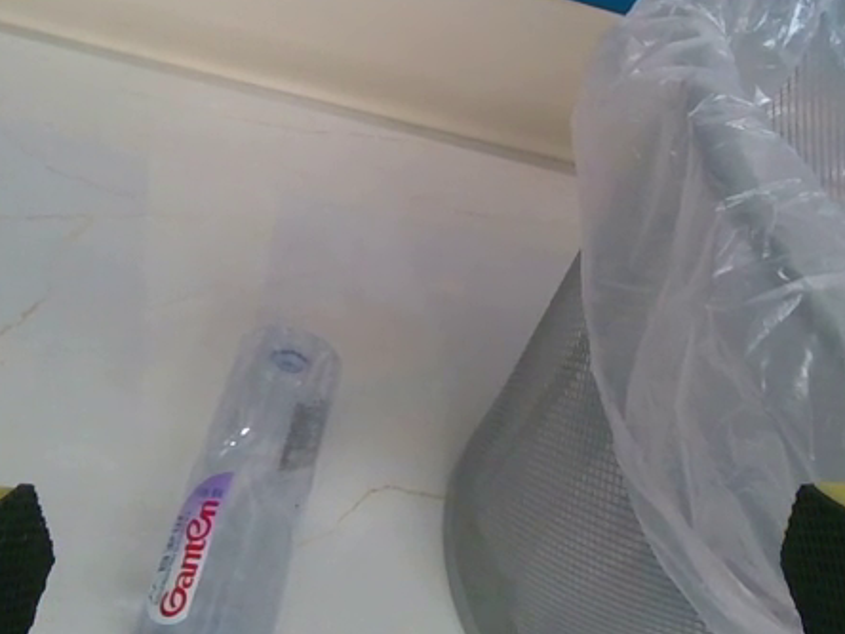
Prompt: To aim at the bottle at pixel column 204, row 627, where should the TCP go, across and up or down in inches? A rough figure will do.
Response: Left 3 inches / down 7 inches

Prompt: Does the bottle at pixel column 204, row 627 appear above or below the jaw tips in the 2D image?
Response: Below

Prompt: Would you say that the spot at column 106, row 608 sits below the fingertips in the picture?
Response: Yes

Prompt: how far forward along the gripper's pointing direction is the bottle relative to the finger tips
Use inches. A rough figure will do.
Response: Approximately 5 inches

